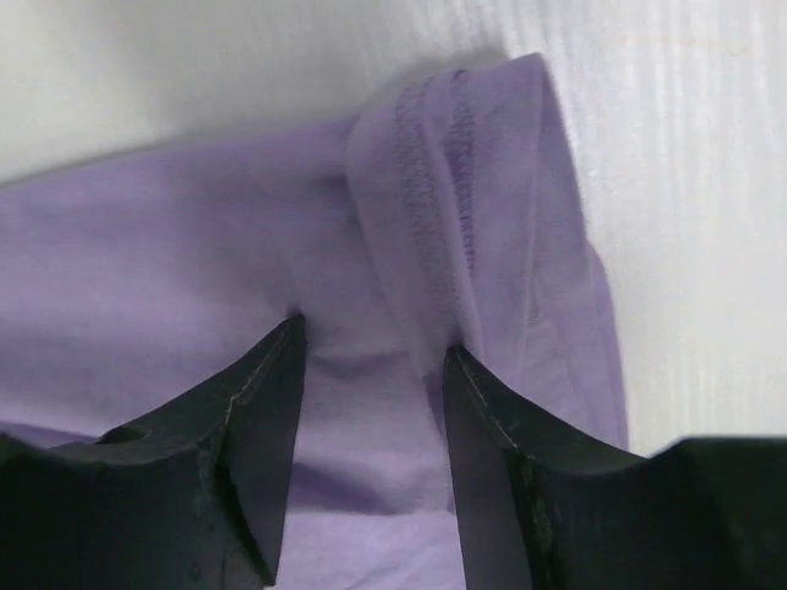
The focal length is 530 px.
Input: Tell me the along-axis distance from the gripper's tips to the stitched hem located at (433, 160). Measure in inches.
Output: 0.7 inches.
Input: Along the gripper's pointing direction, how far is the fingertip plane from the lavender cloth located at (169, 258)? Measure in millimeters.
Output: 14 millimeters.
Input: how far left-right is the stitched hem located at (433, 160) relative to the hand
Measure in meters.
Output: Right by 0.014 meters.
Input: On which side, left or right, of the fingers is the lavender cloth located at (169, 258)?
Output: Left.
